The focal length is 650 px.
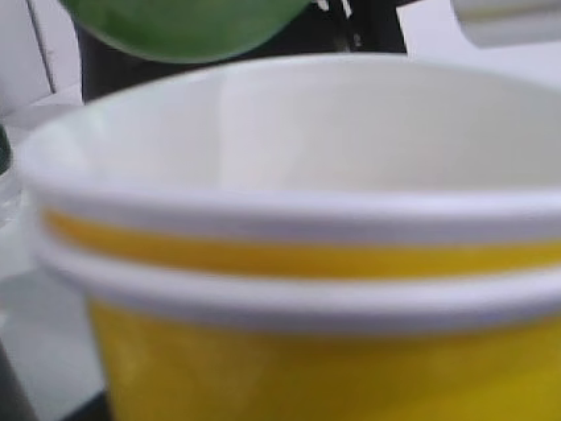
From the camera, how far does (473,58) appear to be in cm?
44.6

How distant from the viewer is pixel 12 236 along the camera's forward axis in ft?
1.015

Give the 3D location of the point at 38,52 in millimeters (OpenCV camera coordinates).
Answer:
(-161, -107, 444)

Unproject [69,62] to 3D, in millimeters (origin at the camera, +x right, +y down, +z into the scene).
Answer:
(-148, -104, 464)

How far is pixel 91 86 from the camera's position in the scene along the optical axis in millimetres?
344

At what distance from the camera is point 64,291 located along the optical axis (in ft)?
0.896

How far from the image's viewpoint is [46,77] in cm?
45.3

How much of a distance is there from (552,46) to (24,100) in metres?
0.368

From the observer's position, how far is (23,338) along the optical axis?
0.252m

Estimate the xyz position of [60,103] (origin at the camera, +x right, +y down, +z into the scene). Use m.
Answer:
(-0.146, -0.072, 0.443)

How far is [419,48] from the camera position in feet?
1.559

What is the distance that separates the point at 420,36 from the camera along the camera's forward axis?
19.55 inches

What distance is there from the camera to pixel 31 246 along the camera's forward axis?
30.2 cm

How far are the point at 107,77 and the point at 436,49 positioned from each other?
0.249 m

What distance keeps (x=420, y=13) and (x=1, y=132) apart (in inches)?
14.59
